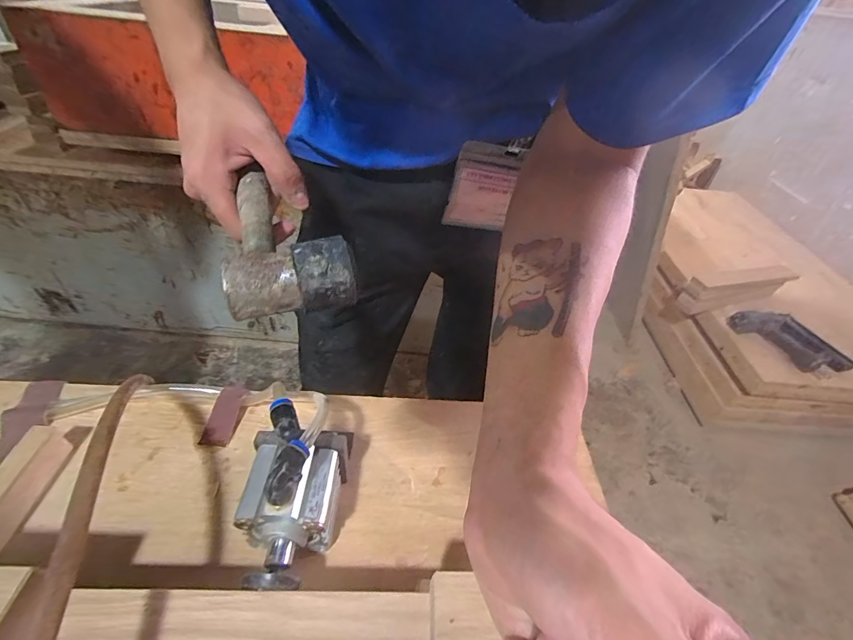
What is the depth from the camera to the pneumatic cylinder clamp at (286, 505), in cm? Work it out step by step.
Edges: (292, 400), (243, 588)
True span parallel to the image plane ≈ 11.9 cm
Span in the image = √((292 − 243)² + (588 − 400)²) = 194 px
Focal length ≈ 390 px
Distance from the camera = focal length × true span / span in the image = 390 × 11.9 / 194 = 23.9 cm
